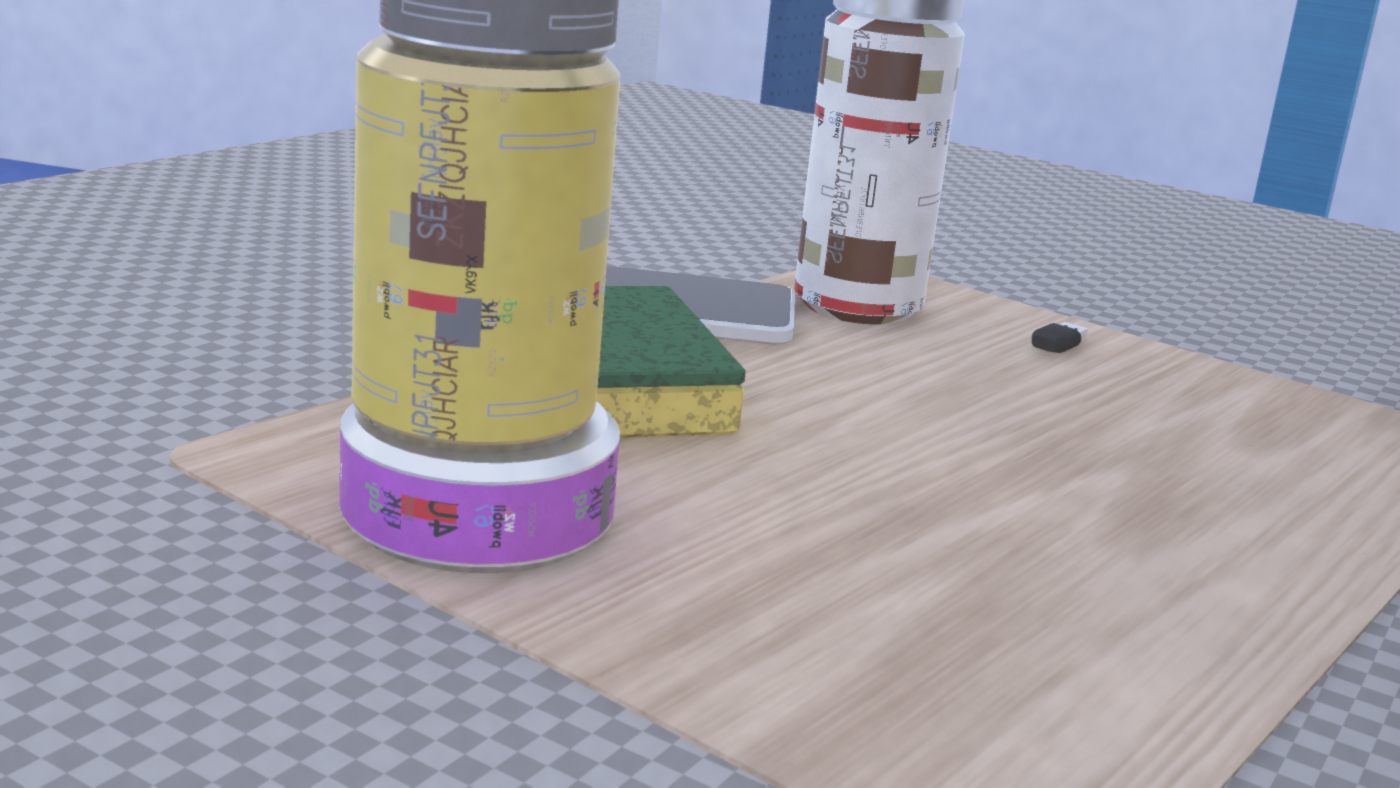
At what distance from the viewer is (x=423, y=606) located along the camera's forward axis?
43.9 cm

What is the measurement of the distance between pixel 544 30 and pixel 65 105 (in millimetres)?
3657

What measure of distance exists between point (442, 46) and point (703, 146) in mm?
659

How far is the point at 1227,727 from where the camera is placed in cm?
41.4

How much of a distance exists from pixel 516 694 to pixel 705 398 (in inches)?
7.37

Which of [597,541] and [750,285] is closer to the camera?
[597,541]

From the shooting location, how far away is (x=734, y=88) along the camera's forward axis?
3.37m

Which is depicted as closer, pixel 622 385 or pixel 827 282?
pixel 622 385

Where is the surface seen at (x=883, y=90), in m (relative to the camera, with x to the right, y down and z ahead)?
(0.079, -0.131, 0.673)

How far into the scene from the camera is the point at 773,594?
18.14 inches

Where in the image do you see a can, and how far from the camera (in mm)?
(479,247), 425 mm

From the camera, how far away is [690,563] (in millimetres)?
475

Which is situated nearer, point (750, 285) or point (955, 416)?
point (955, 416)

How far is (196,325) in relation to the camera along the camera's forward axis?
2.091 feet

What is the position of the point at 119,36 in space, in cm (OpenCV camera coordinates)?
(-134.6, -82.9, 362.4)

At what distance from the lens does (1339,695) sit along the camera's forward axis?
1.440ft

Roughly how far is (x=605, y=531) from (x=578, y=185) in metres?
0.11

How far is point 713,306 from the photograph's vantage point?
693 mm
